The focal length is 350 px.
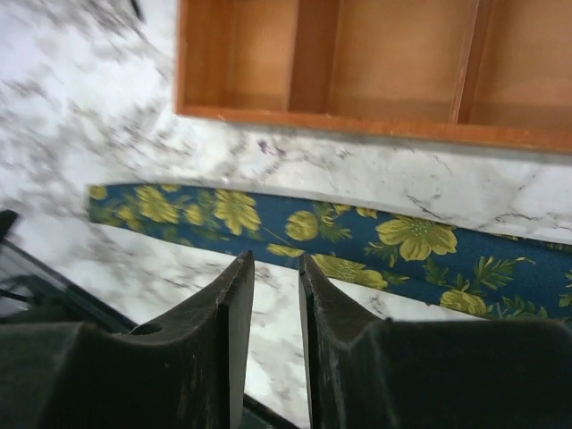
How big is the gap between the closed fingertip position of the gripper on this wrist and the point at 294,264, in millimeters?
105

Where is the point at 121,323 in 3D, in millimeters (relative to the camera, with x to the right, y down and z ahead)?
(-190, 121, 394)

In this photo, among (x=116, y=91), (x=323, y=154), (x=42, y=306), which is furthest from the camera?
(x=42, y=306)

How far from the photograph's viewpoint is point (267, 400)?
0.947 feet

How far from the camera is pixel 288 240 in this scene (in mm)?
240

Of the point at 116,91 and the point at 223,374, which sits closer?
the point at 223,374

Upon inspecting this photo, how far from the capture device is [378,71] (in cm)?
20.3

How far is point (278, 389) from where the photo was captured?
11.06 inches

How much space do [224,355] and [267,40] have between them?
0.218 meters

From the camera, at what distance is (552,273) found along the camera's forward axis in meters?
0.169

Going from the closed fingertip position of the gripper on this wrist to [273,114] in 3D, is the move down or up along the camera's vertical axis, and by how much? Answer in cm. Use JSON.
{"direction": "up", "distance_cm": 7.5}

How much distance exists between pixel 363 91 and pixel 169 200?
0.182 metres

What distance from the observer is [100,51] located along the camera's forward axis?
34.7 centimetres

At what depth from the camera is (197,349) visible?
6.5 centimetres

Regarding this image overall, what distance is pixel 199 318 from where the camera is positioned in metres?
0.081

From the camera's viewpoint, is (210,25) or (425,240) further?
(210,25)

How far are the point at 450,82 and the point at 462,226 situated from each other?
78mm

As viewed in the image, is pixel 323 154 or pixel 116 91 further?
pixel 116 91

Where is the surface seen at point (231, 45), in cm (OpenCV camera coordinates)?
(-4.2, -12.6, 25.5)

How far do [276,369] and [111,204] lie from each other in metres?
0.213

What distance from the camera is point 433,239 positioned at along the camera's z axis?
19.2 cm

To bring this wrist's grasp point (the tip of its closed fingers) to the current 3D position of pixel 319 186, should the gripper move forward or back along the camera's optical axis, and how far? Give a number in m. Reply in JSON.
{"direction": "forward", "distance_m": 0.088}

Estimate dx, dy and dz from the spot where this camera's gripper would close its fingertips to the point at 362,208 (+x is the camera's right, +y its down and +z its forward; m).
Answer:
(0.050, -0.025, 0.064)

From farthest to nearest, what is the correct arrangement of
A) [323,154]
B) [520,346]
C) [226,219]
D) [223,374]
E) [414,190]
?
1. [226,219]
2. [323,154]
3. [414,190]
4. [223,374]
5. [520,346]

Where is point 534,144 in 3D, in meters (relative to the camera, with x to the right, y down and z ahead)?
(0.093, -0.028, 0.131)

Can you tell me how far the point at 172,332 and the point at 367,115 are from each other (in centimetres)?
17.7

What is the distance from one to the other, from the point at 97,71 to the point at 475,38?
13.80 inches
